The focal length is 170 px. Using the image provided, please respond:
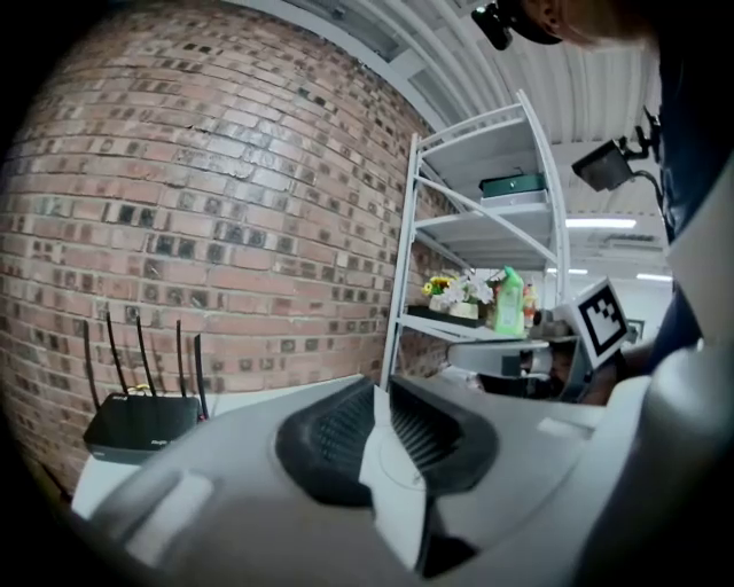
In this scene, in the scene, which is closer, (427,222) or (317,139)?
(317,139)

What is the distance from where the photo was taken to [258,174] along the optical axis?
0.382 m

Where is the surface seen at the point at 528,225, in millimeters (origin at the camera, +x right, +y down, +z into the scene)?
(541, -230, 459)

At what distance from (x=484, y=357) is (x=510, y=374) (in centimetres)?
2.9

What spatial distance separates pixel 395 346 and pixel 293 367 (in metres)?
0.412

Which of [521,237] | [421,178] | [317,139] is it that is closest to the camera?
[521,237]

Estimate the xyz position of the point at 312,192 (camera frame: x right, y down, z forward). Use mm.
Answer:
(-194, -319, 494)

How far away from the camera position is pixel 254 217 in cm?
39.6

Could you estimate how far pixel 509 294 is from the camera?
1.608 feet

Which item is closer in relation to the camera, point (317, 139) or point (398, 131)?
point (317, 139)

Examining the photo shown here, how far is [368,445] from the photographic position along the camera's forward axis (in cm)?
31.7

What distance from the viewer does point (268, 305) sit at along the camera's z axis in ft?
1.466

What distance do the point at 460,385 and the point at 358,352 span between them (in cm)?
72.9

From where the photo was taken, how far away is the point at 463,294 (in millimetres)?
591

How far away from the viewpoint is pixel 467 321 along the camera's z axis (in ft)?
1.795

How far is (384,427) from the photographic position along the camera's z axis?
1.264 ft

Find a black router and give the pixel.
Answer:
[143,422]

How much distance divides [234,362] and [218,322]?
12.2cm
